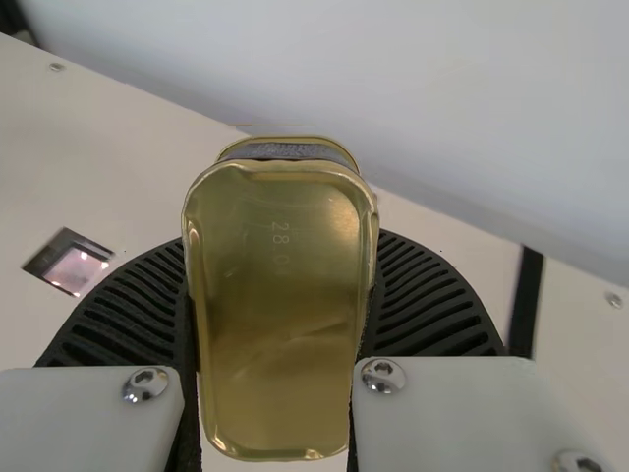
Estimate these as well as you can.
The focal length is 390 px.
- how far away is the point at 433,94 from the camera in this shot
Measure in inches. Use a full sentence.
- The z-distance from the camera to the point at 433,94 is 14.6 in.
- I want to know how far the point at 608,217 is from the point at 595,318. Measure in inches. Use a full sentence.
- The point at 608,217 and the point at 595,318 are 4.0 in apart.
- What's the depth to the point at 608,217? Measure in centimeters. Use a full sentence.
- The point at 608,217 sits 37.9 cm from the camera.
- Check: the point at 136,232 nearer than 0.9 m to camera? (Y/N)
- Y
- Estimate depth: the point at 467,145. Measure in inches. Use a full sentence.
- The distance between the lens and the point at 467,145 is 15.4 in.
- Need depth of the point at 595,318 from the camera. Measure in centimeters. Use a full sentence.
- The range from the camera to the point at 595,318 is 36.1 cm.
